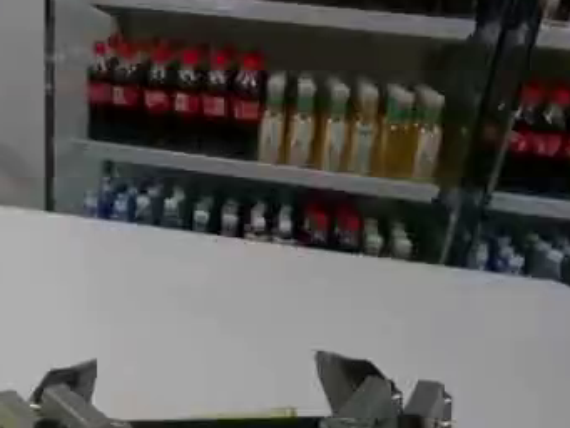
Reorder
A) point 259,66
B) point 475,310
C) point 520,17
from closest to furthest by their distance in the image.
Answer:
point 475,310
point 520,17
point 259,66

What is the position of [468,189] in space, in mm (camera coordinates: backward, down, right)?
(-1292, -50, 394)

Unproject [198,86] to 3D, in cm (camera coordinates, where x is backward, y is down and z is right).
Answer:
(-133.5, -30.5, -21.2)

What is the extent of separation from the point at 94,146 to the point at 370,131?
66.6cm

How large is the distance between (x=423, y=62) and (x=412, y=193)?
47.1cm

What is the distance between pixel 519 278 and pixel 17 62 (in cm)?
181.5

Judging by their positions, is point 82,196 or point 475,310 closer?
point 475,310

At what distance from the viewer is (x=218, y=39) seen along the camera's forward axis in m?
1.627

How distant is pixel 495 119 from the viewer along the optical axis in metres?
1.248

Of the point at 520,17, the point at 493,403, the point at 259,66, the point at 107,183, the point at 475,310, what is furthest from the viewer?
the point at 107,183

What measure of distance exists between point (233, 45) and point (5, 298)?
1320mm

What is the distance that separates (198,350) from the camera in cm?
40.7

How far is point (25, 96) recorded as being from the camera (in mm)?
1902

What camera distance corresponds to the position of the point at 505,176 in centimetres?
139.7

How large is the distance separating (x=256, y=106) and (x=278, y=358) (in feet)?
3.275

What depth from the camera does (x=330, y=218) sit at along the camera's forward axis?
57.21 inches

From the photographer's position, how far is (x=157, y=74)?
4.374 feet

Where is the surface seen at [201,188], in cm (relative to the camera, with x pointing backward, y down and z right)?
(-156.0, -7.2, -24.0)

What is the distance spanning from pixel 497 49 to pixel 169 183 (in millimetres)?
857

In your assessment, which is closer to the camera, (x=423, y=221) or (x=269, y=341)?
(x=269, y=341)

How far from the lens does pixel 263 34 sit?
64.25 inches

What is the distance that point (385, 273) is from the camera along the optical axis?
0.615m
